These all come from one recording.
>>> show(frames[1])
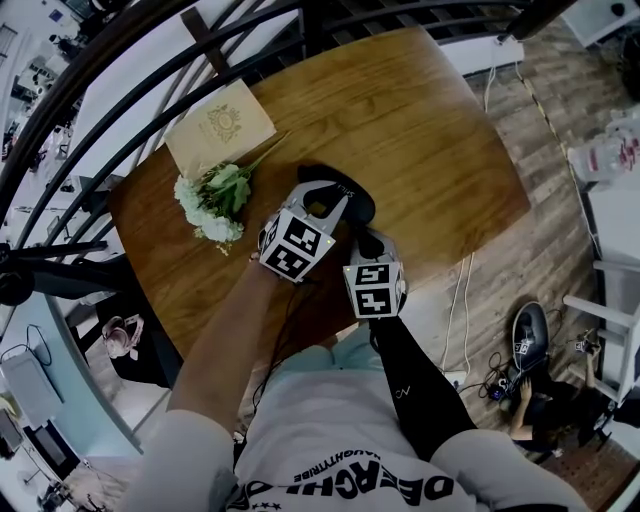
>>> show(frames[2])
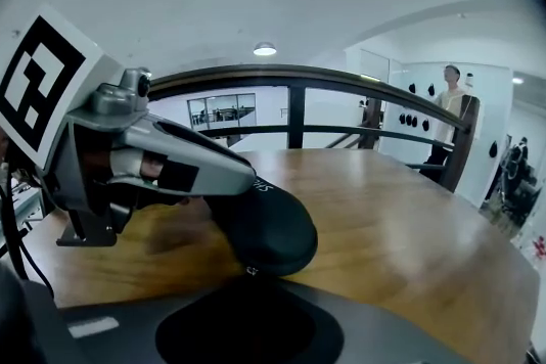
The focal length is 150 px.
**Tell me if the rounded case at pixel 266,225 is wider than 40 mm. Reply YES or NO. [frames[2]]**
YES

